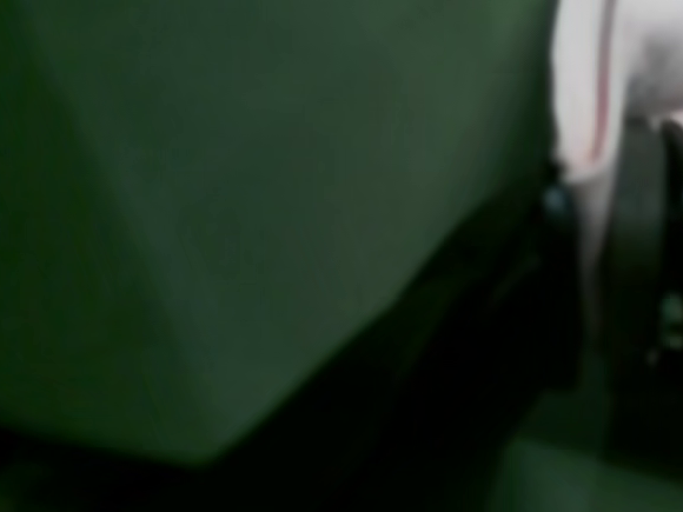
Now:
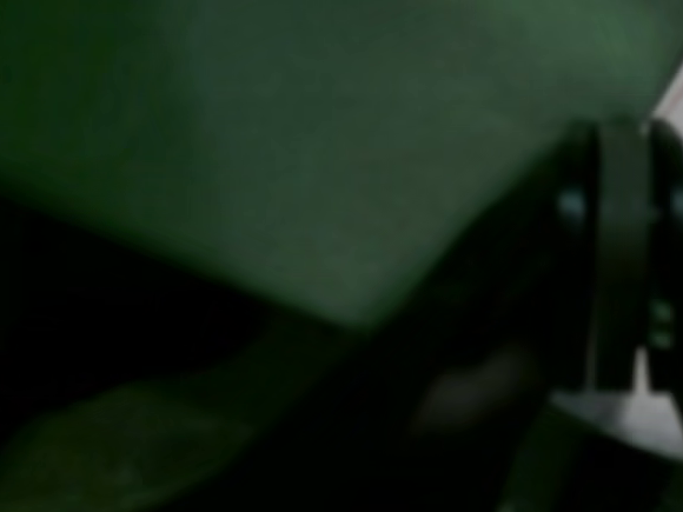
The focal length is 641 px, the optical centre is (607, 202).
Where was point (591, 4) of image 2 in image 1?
hidden
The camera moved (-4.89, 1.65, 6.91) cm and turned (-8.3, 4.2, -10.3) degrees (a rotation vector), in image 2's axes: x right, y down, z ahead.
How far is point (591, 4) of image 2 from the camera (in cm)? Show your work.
Same point in image 1: hidden, so can't triangulate
Depth ≈ 10.5 cm
